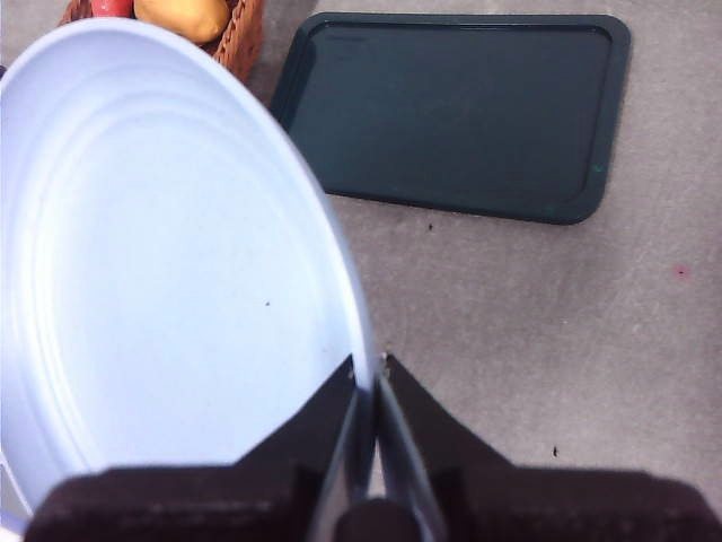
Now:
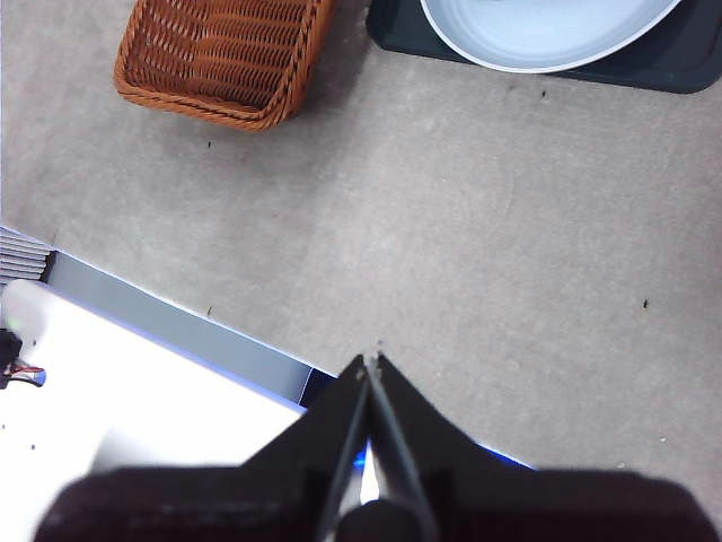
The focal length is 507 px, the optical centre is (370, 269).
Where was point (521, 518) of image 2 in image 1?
on the gripper
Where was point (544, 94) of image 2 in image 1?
[430, 227]
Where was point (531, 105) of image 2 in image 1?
[419, 238]
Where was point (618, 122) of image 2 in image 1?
[505, 254]
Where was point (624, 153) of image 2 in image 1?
[513, 285]
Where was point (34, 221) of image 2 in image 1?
out of view
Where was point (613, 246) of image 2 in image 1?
[513, 387]
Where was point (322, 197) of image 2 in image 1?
hidden
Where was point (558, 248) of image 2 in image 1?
[458, 391]
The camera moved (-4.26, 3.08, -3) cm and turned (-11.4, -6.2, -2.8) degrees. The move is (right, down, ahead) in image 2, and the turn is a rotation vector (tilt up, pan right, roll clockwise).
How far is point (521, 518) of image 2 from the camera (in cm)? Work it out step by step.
In image 1: it moves with the camera, so can't triangulate
Estimated depth ≈ 5.3 cm
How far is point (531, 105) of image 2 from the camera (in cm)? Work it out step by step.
In image 1: (419, 238)
Lens distortion: small
With the camera's turn undone = (419, 238) rotated by (11.4, 6.2, 2.8) degrees = (482, 137)
Parallax in x = 482 - 531 = -49 px
Pixels from centre = 482 - 370 = 112 px
Depth = (focal length * move right - pixels from centre * move ahead) / parallax = (507 * (-4.26) - 112 * (-3)) / (-49) = (-2159.82 - (-336)) / (-49) = -1823.82 / (-49) = 37.2 cm
